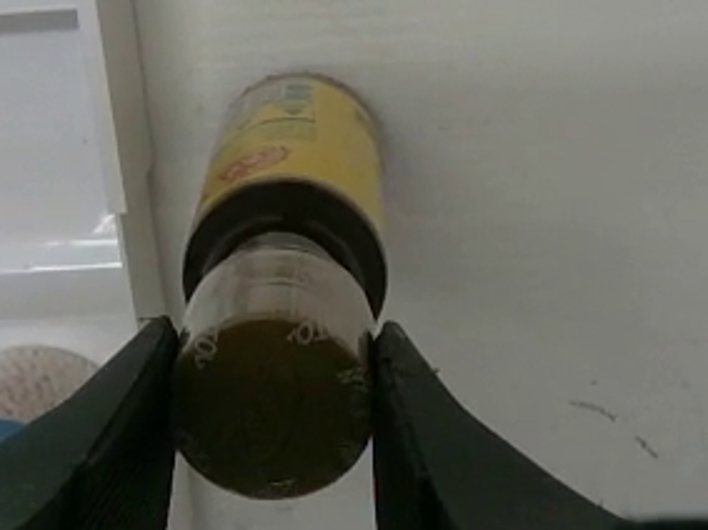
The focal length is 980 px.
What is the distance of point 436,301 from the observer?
288 mm

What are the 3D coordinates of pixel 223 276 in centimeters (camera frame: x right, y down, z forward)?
(-2.1, 0.2, 15.6)

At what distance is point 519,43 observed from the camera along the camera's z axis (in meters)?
0.260

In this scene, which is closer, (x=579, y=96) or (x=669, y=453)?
(x=579, y=96)

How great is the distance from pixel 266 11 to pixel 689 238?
0.442 ft

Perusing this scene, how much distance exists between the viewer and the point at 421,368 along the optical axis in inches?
4.80

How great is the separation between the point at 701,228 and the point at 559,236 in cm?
4.0

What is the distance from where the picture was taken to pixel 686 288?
11.30 inches

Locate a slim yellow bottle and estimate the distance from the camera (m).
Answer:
[288, 176], 0.182 m

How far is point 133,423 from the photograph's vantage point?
112mm

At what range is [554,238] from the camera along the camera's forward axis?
281mm

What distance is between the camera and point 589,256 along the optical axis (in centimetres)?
28.3

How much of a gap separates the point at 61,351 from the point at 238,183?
0.132 m

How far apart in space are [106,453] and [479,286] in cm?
19.9

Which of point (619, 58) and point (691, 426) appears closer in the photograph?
point (619, 58)

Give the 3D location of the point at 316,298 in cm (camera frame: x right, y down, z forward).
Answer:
(-0.6, 0.5, 14.9)

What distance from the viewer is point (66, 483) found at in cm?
8.6

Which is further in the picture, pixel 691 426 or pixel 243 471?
pixel 691 426
